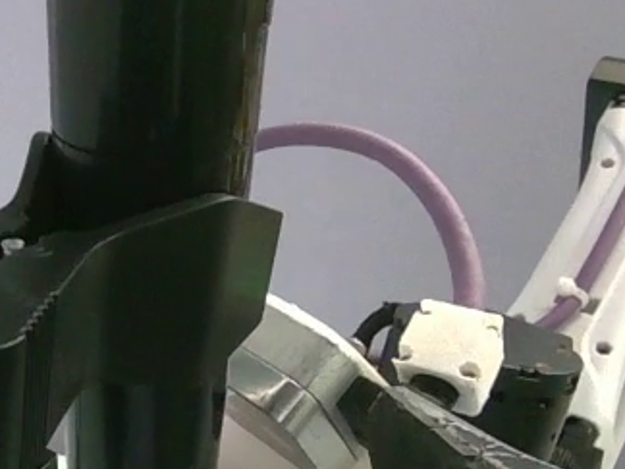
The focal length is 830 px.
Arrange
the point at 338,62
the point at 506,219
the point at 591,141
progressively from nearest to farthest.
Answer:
1. the point at 591,141
2. the point at 338,62
3. the point at 506,219

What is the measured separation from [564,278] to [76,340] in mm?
299

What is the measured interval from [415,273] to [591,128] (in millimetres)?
322

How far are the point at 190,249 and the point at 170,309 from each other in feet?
0.035

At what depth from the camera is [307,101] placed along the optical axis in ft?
2.317

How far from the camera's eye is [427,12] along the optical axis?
0.692 m

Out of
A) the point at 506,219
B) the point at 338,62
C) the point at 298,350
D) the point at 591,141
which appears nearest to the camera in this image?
the point at 298,350

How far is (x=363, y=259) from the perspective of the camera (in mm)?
751

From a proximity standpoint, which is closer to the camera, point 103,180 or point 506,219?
point 103,180

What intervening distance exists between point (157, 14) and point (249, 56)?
0.016 m

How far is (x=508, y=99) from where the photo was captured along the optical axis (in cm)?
71.5

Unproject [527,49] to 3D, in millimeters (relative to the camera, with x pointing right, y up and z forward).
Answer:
(160, 141, 704)

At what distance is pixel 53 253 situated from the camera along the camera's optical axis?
4.36 inches

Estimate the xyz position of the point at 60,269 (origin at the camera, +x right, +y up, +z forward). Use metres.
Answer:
(-0.033, -0.004, 0.107)

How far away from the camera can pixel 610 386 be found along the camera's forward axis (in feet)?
1.160

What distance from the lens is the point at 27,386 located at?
0.094 metres

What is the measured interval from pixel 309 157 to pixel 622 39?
0.812 ft

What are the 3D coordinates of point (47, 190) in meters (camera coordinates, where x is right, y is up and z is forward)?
(-0.042, 0.007, 0.128)

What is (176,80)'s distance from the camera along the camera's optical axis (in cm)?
12.2

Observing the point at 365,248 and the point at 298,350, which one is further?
the point at 365,248

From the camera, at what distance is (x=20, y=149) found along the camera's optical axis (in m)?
0.704

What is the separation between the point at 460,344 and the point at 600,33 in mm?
571

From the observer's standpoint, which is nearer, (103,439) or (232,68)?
(232,68)
